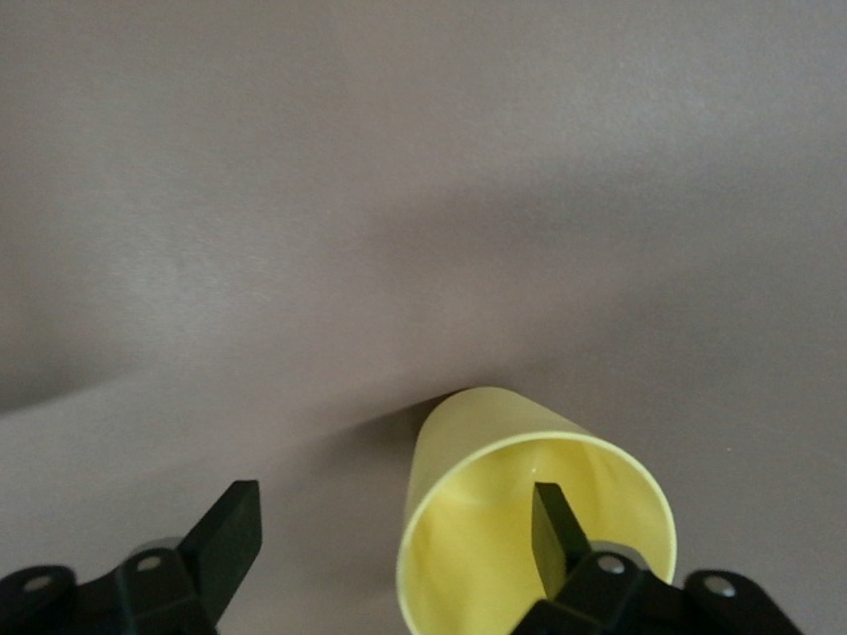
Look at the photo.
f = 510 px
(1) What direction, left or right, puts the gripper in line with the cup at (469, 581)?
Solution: right
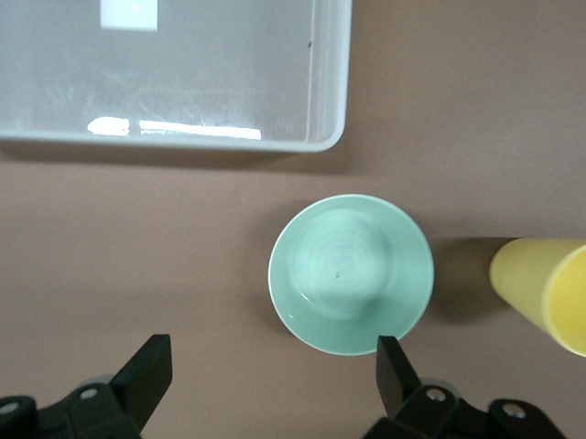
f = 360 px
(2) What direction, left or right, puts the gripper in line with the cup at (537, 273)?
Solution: right
